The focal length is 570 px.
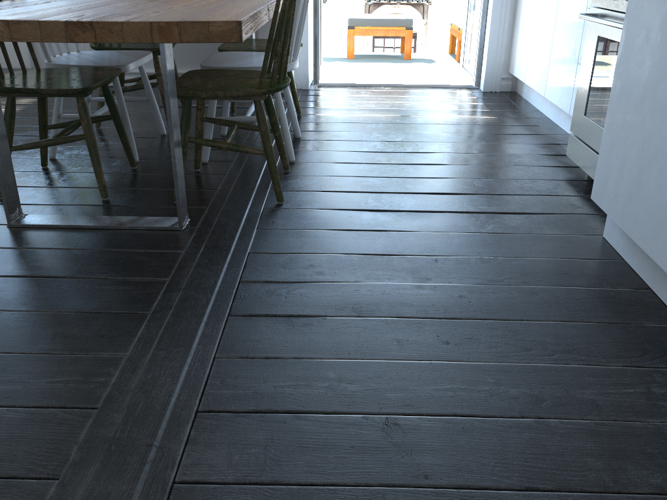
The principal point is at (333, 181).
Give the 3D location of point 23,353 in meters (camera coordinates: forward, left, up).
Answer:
(1.37, 0.74, -0.41)

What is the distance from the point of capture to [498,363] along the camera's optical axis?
4.43ft

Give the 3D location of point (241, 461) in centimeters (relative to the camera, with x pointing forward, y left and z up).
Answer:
(108, 17, -53)

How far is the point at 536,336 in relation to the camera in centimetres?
145

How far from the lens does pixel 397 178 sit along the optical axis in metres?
2.48

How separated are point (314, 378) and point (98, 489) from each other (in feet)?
1.57

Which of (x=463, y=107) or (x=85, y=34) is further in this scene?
(x=463, y=107)

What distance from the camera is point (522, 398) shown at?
125 cm

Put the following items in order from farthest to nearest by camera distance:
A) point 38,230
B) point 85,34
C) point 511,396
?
point 38,230 > point 85,34 > point 511,396

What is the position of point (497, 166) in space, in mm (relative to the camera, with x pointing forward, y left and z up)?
(2632, -752, 70)

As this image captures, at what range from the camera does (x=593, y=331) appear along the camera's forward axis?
1.47 meters

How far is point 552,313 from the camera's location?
60.7 inches

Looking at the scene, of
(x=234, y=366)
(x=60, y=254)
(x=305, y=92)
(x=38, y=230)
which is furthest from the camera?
(x=305, y=92)

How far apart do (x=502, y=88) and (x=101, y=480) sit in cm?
367

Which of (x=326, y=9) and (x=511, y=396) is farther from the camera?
(x=326, y=9)

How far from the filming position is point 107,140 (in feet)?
9.66

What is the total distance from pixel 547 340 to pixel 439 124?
1.99m

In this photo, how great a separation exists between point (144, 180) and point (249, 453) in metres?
1.57

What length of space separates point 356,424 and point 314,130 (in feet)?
6.99

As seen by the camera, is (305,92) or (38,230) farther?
(305,92)

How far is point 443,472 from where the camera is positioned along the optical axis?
3.48ft

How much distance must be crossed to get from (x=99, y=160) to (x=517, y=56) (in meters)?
2.82

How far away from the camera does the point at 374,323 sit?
149 centimetres
